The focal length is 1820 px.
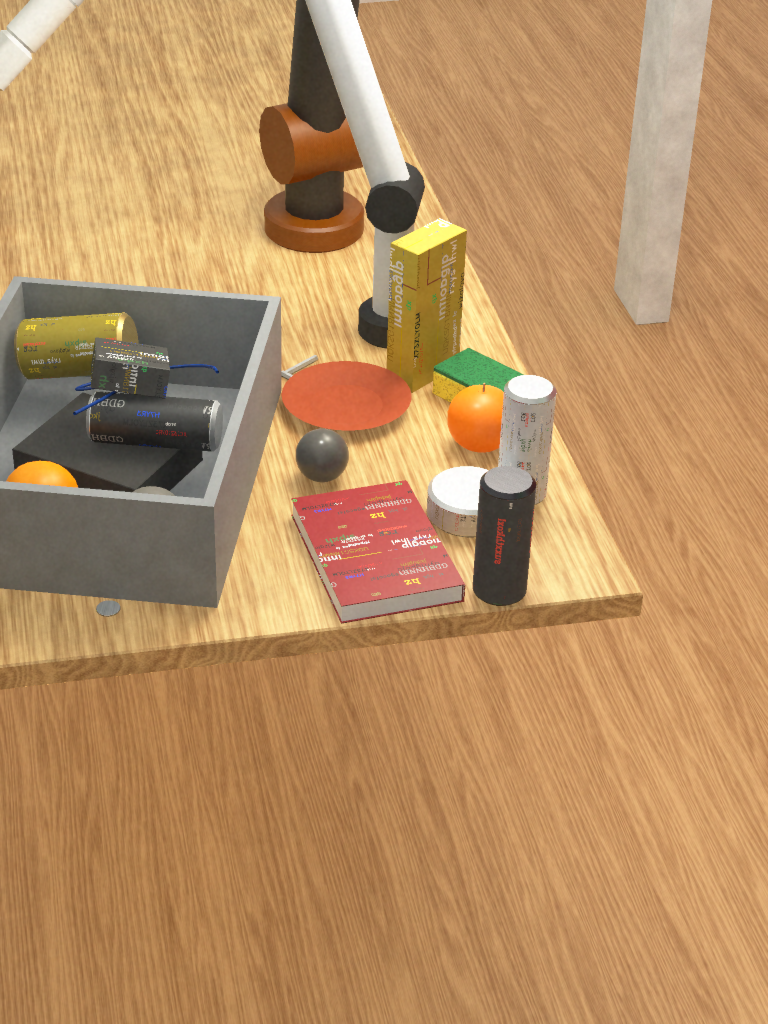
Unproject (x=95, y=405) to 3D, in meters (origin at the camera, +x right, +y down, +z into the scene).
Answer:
(-0.296, -0.109, 1.867)

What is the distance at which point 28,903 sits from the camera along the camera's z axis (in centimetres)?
228.2

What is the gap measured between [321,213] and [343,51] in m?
0.40

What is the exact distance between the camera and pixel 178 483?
1915 millimetres

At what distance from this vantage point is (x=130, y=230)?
2.38 metres

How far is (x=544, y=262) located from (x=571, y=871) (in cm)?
166.0

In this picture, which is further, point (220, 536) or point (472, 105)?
point (472, 105)

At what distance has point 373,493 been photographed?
187.7cm

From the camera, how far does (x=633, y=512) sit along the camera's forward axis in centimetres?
299.7

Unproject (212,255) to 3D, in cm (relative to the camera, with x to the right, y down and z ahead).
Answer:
(-22.0, -32.8, 233.2)

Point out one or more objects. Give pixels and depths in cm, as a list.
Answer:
- ball (322, 455): 189.0 cm
- can (155, 421): 186.0 cm

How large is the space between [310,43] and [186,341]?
0.42m

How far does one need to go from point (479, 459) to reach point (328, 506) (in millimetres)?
204

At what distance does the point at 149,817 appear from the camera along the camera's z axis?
240.8 cm

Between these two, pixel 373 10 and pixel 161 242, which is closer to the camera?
pixel 161 242

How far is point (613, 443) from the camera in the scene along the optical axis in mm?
3162

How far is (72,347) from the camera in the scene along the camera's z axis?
195.8 centimetres

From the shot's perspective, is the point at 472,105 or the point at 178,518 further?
the point at 472,105
